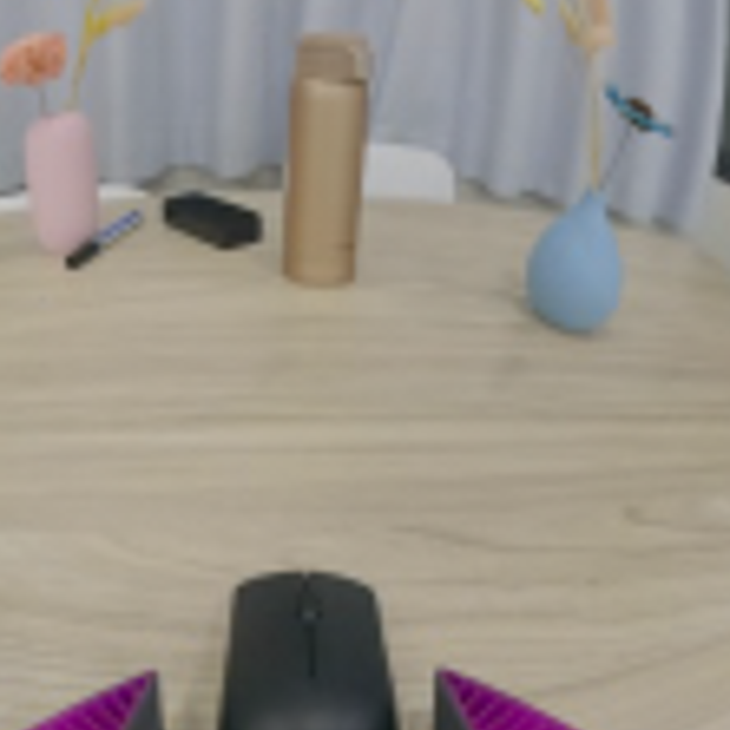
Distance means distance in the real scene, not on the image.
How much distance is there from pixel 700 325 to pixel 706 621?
45.1 centimetres

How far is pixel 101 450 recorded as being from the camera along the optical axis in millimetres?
287

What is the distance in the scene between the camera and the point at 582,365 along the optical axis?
17.50 inches

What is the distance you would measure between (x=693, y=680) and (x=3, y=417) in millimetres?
406

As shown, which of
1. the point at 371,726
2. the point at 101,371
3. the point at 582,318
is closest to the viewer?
the point at 371,726

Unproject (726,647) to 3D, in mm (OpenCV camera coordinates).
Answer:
(192, 132, 224)

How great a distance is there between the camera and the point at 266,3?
884 mm

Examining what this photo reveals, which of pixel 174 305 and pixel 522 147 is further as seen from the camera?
pixel 522 147

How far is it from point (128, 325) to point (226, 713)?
31.9 centimetres

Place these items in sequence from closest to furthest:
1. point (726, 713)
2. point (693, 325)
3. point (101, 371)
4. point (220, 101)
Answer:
point (726, 713), point (101, 371), point (693, 325), point (220, 101)

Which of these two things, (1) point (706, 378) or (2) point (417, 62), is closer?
(1) point (706, 378)

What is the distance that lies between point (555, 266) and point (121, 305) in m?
0.353

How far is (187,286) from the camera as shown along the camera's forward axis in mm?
473

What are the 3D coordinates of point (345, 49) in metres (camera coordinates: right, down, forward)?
(-0.008, -0.241, 0.387)

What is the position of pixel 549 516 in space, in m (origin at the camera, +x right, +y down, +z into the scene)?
(0.100, 0.077, 0.290)

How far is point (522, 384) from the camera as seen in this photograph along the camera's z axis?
40.2 centimetres

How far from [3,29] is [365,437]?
1.068 meters

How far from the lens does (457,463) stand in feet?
1.042

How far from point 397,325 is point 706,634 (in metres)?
0.312

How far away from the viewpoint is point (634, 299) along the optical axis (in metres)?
0.612

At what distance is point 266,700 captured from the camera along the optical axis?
0.153 m

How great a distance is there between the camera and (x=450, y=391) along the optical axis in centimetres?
38.0

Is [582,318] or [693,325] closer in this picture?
[582,318]
